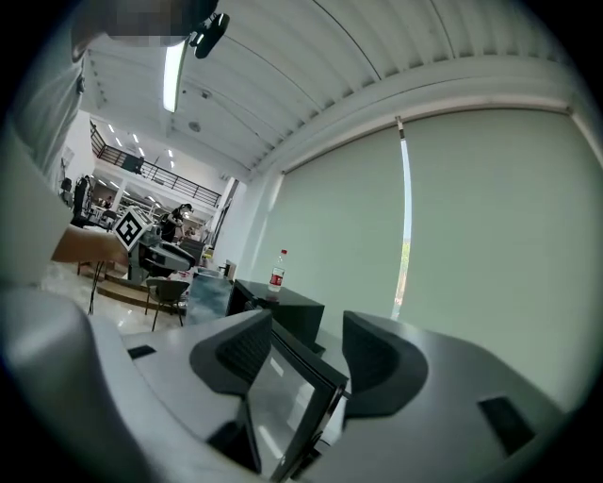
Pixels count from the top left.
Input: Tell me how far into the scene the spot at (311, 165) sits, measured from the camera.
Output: The camera is 169.3 cm from the spot at (311, 165).
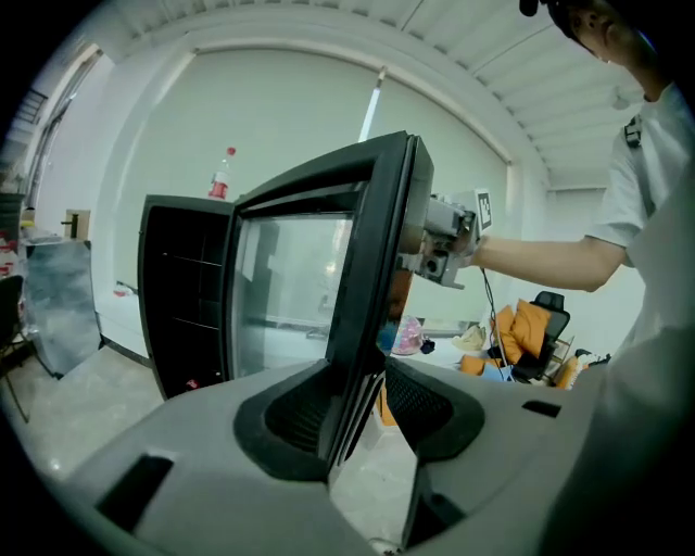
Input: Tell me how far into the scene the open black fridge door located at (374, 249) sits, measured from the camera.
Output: The camera is 9.4 cm from the open black fridge door located at (374, 249).
